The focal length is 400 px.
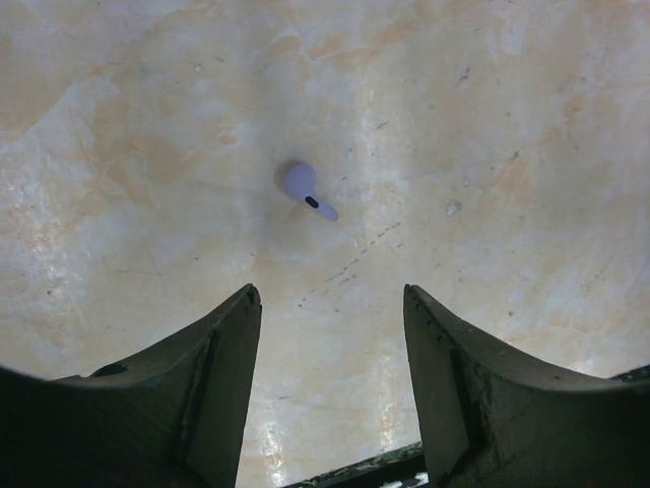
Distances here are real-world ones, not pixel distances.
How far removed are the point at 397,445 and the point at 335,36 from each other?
24.8cm

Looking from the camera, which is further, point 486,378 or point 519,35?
point 519,35

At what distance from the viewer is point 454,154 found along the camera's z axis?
20.2cm

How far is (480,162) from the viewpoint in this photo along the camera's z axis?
20.8cm

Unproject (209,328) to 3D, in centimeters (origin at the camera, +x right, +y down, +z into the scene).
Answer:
(-3.1, 2.1, 10.1)

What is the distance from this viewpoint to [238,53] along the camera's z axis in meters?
0.159

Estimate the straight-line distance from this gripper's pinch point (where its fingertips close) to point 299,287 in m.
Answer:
0.057

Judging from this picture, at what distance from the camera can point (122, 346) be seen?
18.7 cm

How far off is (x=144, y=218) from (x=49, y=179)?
3.8 cm

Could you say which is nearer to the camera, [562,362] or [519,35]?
[519,35]

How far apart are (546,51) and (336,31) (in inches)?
4.36

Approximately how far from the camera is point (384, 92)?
181mm

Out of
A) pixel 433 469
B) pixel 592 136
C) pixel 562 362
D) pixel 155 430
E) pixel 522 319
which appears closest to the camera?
pixel 155 430

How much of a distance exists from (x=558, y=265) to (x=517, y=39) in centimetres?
13.9

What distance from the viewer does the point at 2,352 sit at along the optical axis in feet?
0.568

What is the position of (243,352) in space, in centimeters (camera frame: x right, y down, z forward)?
(-2.6, 3.3, 12.0)

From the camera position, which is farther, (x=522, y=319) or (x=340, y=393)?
(x=522, y=319)

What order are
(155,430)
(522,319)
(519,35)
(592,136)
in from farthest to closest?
(522,319), (592,136), (519,35), (155,430)

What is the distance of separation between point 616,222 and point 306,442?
9.47 inches

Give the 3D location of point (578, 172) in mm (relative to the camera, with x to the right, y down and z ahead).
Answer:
(145, -42, 229)

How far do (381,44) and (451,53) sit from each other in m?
0.036

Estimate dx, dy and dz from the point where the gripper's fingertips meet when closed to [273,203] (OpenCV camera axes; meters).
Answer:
(-0.027, -0.038, 0.035)

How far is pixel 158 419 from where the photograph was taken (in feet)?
0.210

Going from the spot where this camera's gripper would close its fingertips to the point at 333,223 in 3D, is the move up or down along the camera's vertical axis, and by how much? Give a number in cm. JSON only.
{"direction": "up", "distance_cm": 3.0}

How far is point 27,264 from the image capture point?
0.538ft

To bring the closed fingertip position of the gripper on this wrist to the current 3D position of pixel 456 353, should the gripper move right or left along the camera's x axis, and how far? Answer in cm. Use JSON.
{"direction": "right", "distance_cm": 2.7}

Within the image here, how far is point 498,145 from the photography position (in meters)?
0.208
